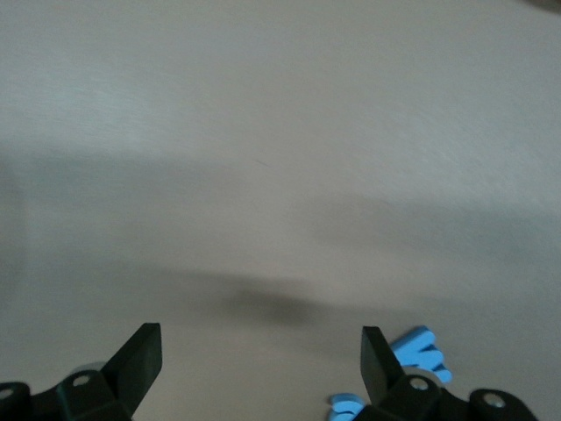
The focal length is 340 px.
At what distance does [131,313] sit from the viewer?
22.5cm

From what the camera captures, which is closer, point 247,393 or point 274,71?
point 274,71

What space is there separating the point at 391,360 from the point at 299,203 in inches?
4.49

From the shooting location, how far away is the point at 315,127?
8.15 inches

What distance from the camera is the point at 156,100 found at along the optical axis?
0.207m

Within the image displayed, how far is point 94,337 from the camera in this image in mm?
227

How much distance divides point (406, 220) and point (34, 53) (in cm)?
25.0

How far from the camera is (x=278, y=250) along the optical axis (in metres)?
0.217

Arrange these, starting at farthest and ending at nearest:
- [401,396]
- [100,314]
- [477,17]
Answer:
[100,314], [477,17], [401,396]

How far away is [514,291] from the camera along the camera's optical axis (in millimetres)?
219

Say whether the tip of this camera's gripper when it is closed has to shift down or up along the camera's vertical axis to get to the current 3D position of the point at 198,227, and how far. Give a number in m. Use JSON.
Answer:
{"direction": "up", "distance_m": 0.054}

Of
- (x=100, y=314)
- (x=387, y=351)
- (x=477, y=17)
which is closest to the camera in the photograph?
(x=387, y=351)

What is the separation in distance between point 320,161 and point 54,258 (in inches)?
7.22

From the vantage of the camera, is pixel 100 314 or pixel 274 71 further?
pixel 100 314

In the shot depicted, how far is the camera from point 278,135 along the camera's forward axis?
8.19 inches

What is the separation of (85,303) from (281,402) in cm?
14.8

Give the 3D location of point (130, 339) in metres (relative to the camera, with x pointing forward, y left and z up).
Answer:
(0.131, 0.059, -0.049)

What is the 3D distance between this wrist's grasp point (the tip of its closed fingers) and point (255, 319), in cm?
6.0

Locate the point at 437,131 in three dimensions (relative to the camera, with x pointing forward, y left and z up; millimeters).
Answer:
(206, -94, 51)

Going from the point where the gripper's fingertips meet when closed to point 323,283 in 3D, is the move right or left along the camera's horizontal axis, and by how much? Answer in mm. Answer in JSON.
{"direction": "right", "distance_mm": 36}

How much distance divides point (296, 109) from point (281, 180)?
1.73 inches

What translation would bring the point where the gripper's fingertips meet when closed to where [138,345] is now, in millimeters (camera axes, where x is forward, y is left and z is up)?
(-36, 45, 13)

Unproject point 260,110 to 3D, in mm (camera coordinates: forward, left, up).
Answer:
(206, 14, 63)

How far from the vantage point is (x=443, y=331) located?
0.223m

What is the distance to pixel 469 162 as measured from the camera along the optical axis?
0.208m
